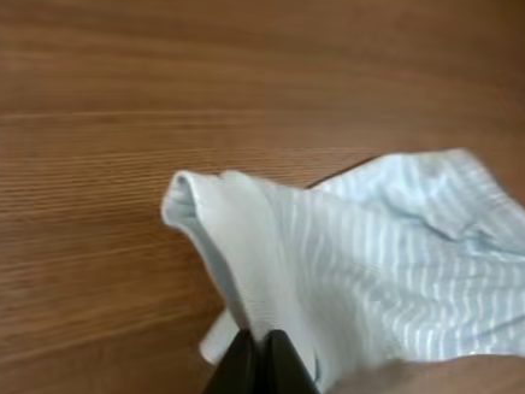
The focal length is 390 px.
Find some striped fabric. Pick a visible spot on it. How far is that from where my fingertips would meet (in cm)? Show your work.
Where the fingertips would meet: at (261, 348), depth ≈ 9.5 cm
Striped fabric: at (394, 263), depth ≈ 26.7 cm
Forward = object depth − fingertip depth = 26.7 − 9.5 = 17.2 cm
Right of the fingertips ≈ 8.9 cm
Down from the fingertips ≈ 0.2 cm
Total distance = √(forward² + right² + down²) = √(17.2² + 8.9² + 0.2²) = 19.4 cm
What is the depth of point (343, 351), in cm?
24.0
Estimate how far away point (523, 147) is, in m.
0.392
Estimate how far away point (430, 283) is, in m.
0.281
